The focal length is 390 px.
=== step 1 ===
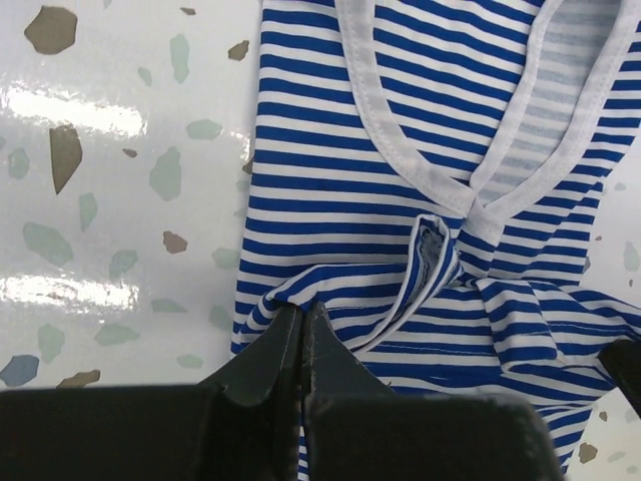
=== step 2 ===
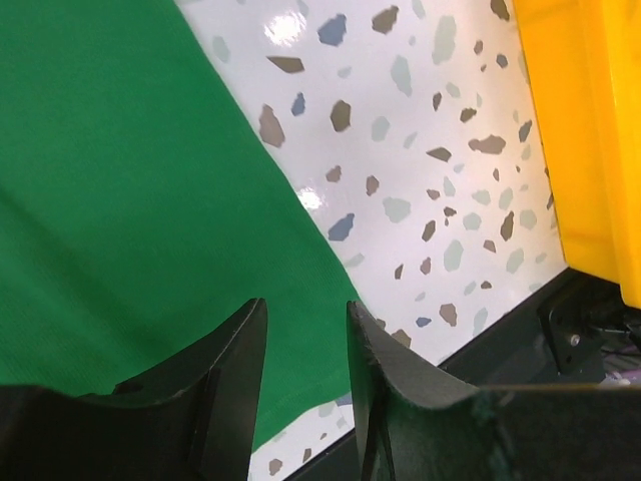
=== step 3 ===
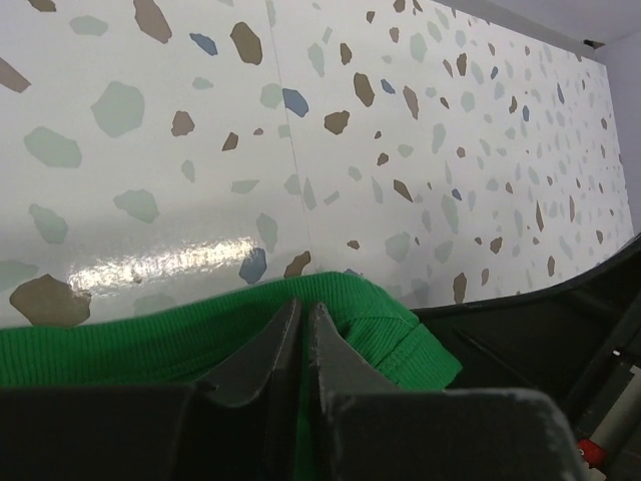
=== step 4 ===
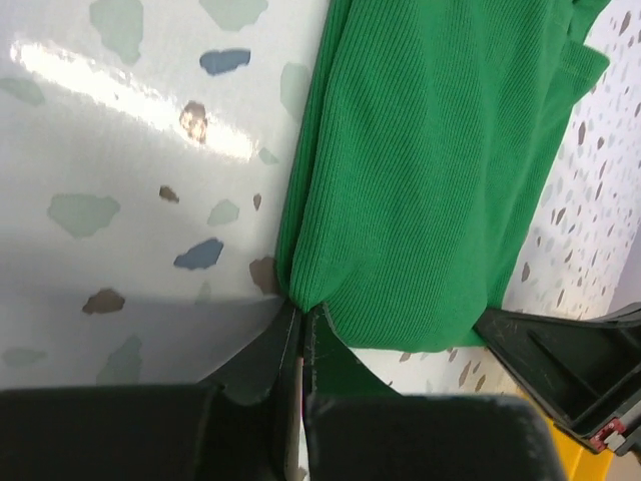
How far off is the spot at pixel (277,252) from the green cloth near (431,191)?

Roughly 6.9 cm in a straight line.

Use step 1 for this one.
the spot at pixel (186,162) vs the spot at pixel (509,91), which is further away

The spot at pixel (509,91) sits farther back.

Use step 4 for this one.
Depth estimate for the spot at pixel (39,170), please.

Close to 8.9 cm.

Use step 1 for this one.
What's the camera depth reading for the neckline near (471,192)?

That's 18.8 cm.

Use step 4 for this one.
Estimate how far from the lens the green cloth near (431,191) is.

16.2 cm.

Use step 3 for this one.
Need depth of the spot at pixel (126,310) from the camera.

The camera is 13.4 cm from the spot at pixel (126,310).

